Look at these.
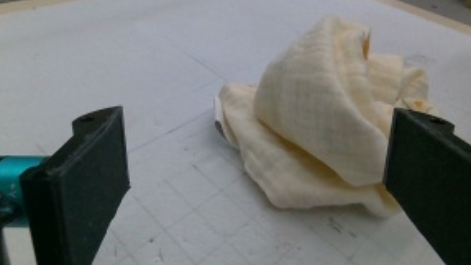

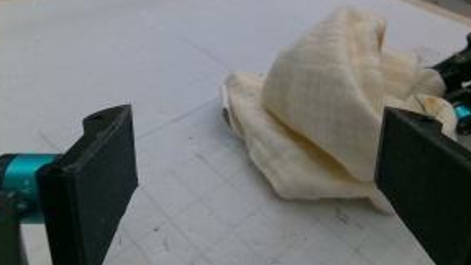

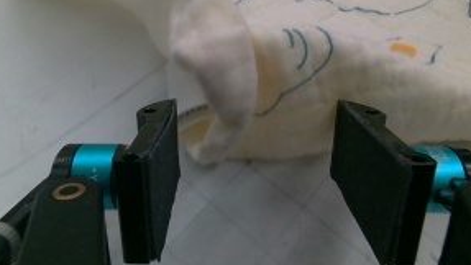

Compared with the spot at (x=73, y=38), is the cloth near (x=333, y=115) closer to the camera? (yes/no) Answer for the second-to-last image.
yes
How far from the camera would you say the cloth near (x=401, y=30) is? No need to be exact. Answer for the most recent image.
Its depth is about 7 inches.
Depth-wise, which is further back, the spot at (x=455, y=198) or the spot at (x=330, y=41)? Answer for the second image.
The spot at (x=330, y=41), by depth.
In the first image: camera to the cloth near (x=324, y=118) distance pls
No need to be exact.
About 7 inches.
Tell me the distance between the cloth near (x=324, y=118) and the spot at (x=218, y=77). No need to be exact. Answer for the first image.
Somewhere around 5 inches.
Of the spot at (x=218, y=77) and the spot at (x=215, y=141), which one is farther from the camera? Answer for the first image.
The spot at (x=218, y=77), I'd say.
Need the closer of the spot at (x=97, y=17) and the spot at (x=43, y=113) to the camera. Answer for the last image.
The spot at (x=43, y=113) sits closer.
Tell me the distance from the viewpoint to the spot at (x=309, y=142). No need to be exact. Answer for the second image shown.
8 inches from the camera.
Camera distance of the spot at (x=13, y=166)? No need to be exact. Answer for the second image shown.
The spot at (x=13, y=166) sits about 3 inches away.
